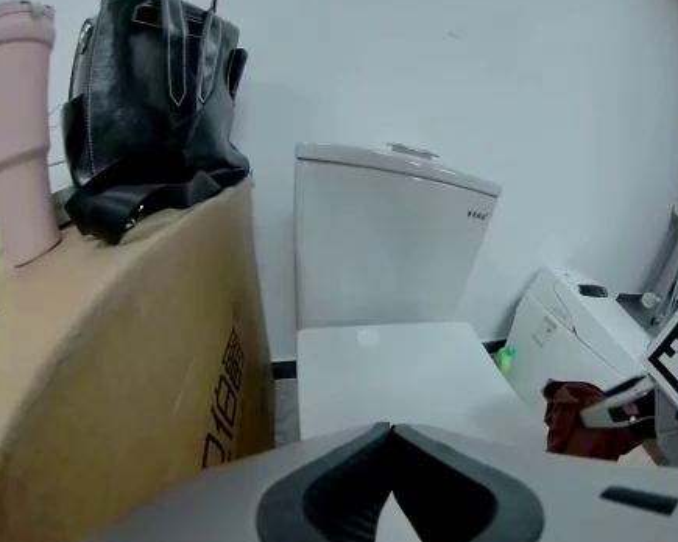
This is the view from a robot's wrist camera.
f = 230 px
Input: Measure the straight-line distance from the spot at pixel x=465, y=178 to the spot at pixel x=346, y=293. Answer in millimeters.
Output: 282
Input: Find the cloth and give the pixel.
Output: x=571, y=419
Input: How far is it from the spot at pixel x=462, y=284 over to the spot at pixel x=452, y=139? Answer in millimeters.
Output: 362
